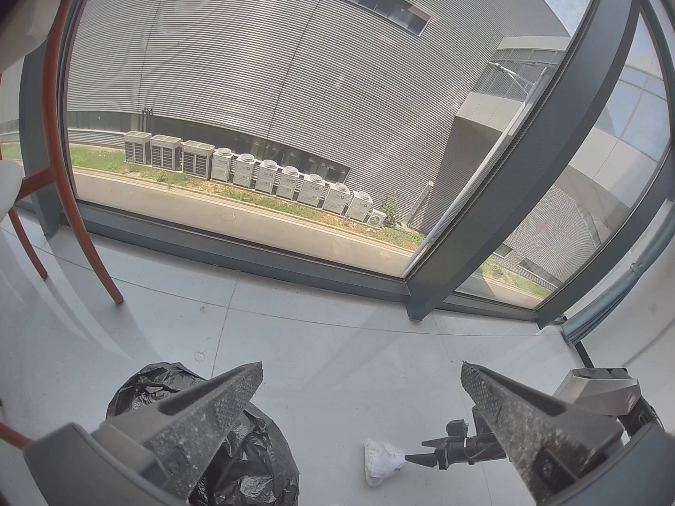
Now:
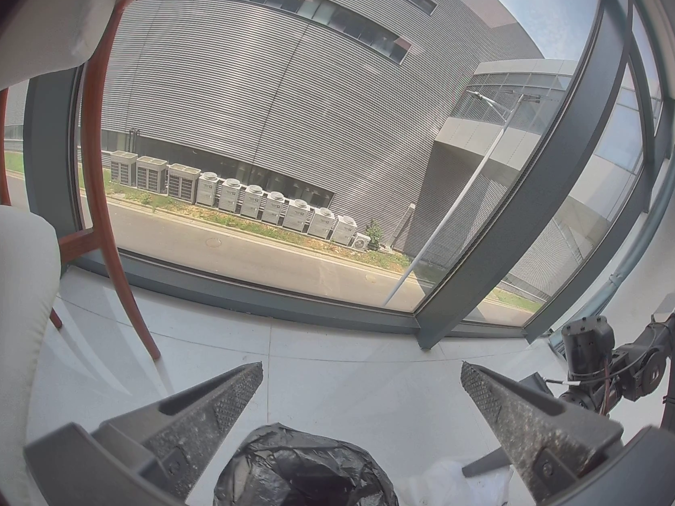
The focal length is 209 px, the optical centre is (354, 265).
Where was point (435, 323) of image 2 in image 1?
[425, 292]
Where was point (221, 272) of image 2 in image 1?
[192, 224]
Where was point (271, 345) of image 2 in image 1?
[234, 297]
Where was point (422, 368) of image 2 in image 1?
[407, 339]
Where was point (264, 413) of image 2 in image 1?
[210, 366]
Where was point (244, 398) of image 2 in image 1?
on the gripper
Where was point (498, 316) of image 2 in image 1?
[508, 297]
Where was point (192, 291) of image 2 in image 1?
[162, 241]
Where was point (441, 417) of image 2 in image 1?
[423, 399]
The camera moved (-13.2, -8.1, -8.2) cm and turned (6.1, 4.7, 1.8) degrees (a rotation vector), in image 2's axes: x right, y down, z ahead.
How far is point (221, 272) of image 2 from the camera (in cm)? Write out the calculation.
In image 1: (192, 224)
Lens distortion: too large to triangulate
Estimated depth: about 60.6 cm
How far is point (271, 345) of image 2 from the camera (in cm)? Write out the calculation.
In image 1: (234, 297)
Lens distortion: too large to triangulate
Estimated depth: about 58.1 cm
